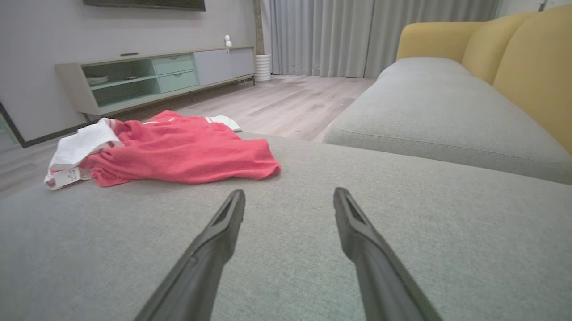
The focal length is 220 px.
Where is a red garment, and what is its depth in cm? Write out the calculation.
Position in the image: (189, 150)
Edge pixels: (101, 149), (268, 144)
Span in the image = sqrt((268 - 101)**2 + (149 - 144)**2) = 167 px
True span ~ 25.9 cm
Distance = focal length * true span / span in the image = 220 * 25.9 / 167 = 34.1 cm
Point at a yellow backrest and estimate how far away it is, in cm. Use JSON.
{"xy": [523, 75], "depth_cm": 82.0}
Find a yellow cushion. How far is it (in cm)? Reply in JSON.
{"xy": [491, 37], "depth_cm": 129.0}
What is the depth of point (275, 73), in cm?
408.3
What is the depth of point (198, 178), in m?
0.30
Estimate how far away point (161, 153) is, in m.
0.30
